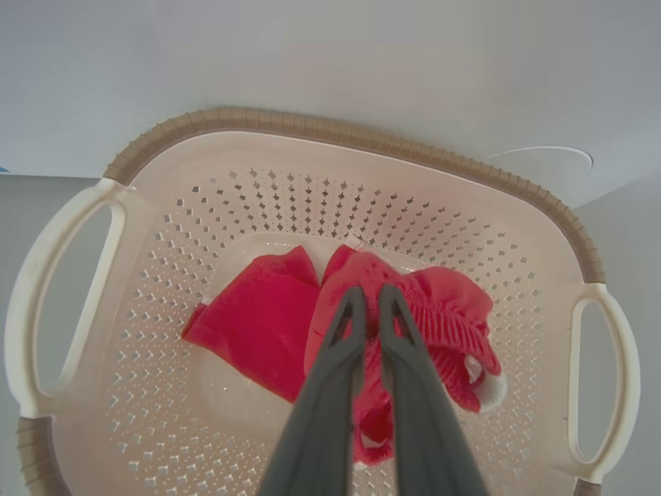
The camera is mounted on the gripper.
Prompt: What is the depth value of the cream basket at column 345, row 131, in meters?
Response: Around 0.193 m.

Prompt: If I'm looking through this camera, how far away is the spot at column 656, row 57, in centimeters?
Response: Approximately 12.7 cm.

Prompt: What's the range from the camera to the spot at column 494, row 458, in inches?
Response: About 7.6 in.

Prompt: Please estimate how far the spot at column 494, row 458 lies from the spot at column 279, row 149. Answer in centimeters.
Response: Approximately 23.0 cm.

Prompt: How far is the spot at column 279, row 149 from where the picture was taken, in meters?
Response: Looks like 0.205 m.

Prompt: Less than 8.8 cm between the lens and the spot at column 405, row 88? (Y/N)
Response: N.

